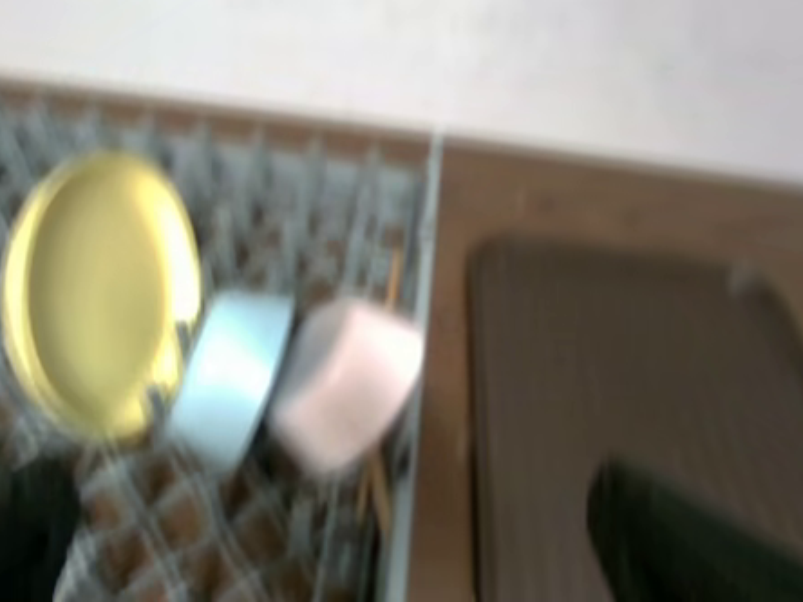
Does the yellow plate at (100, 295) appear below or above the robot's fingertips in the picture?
above
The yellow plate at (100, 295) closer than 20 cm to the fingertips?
no
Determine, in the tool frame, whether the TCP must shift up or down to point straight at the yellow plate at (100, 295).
down
